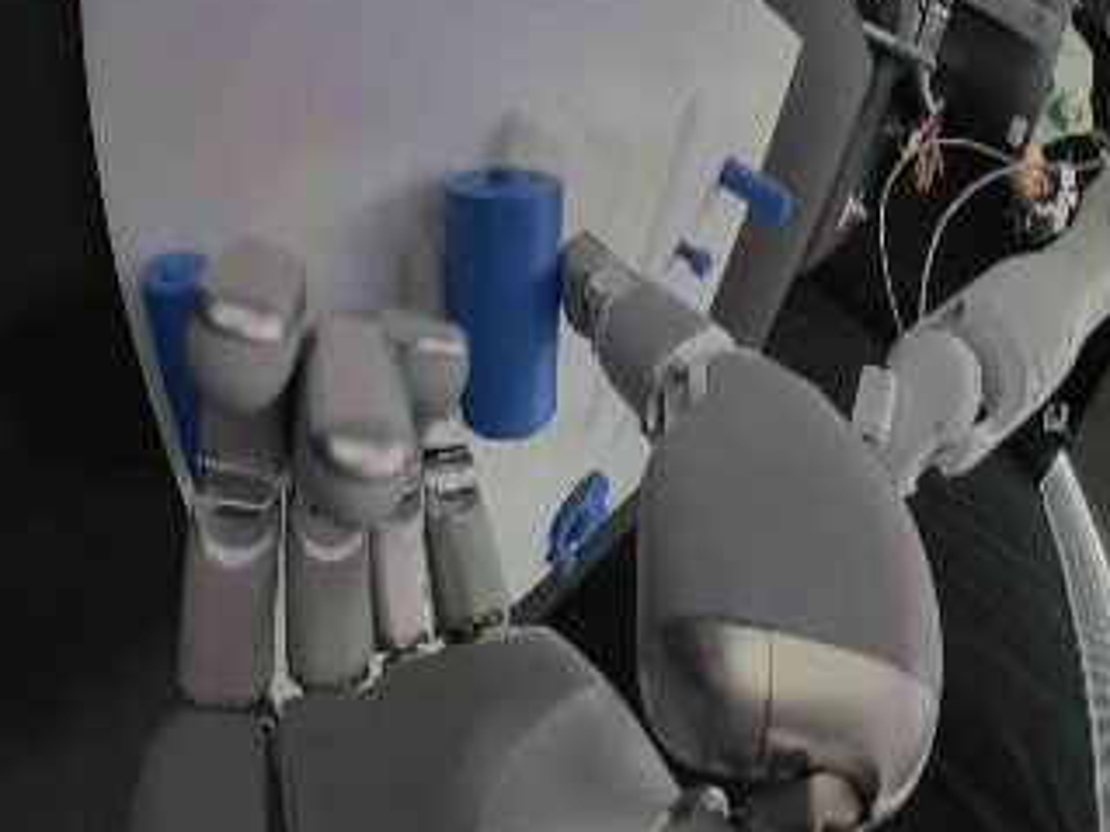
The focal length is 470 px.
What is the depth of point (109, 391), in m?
0.088
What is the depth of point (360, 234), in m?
0.118
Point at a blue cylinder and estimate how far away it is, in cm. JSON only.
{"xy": [502, 228], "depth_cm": 12.1}
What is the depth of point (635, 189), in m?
0.200
